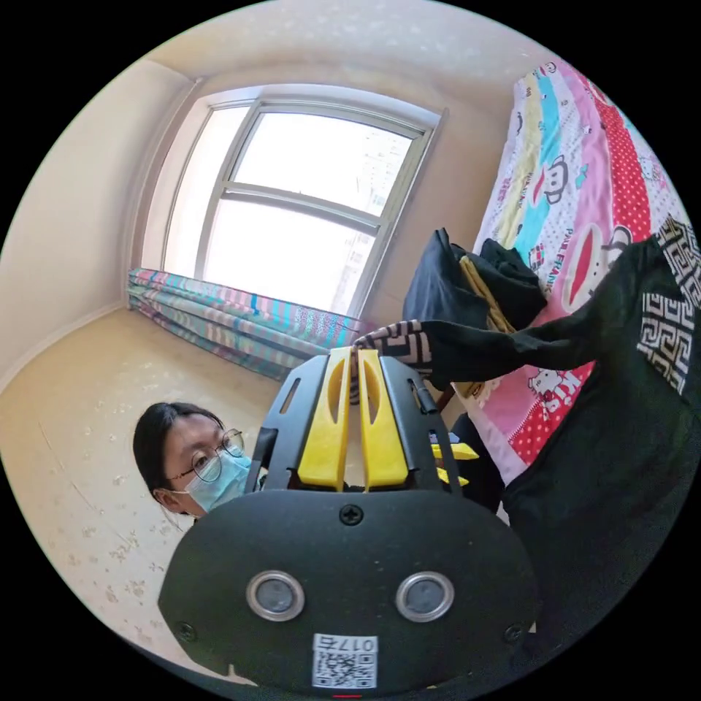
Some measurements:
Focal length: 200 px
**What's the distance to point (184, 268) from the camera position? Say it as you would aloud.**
one hundred twenty-nine centimetres

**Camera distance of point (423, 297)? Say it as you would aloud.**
forty-nine centimetres

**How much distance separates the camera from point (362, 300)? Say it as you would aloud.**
one hundred twenty-six centimetres

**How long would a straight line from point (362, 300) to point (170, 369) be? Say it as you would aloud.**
one hundred twenty-eight centimetres

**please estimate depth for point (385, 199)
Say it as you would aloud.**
one hundred five centimetres

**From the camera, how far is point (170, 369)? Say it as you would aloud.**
ninety-six centimetres

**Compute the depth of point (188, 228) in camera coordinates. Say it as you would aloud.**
one hundred fifteen centimetres

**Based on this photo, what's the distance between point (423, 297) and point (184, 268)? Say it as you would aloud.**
one hundred eighty-eight centimetres

